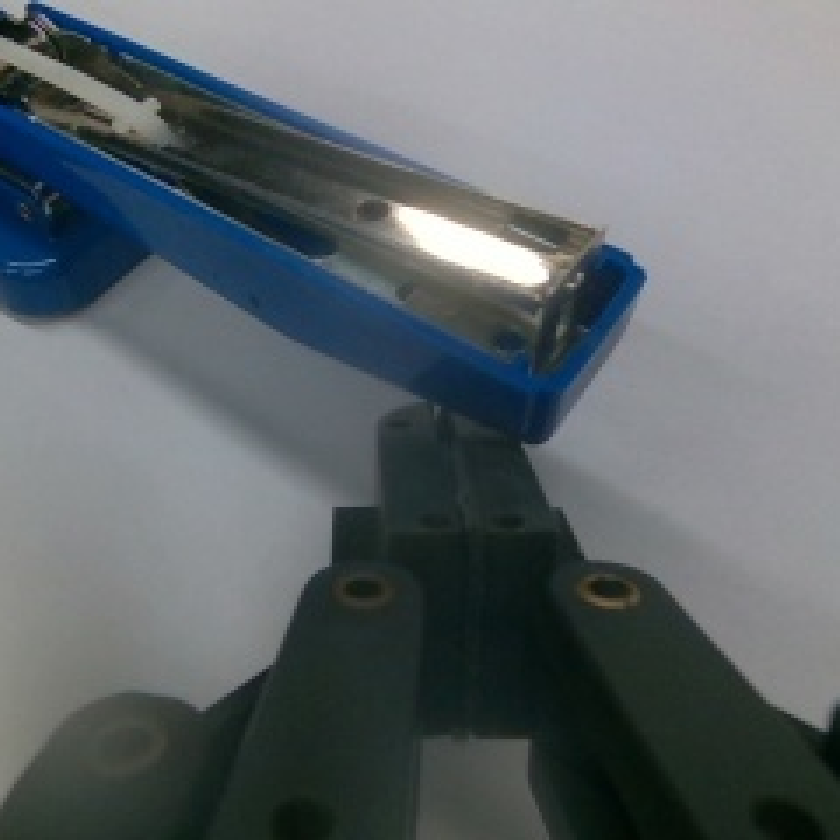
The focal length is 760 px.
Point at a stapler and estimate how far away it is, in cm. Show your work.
Pixel: (47, 155)
Edges: (70, 309), (169, 62)
Size in pixels = sqrt((169 - 70)^2 + (309 - 62)^2) = 266 px
Physical size ≈ 4.4 cm
Depth = focal length * physical size / size in pixels = 760 * 4.4 / 266 = 12.6 cm
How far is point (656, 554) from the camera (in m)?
0.11
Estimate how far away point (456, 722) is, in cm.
7.5
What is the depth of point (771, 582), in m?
0.11
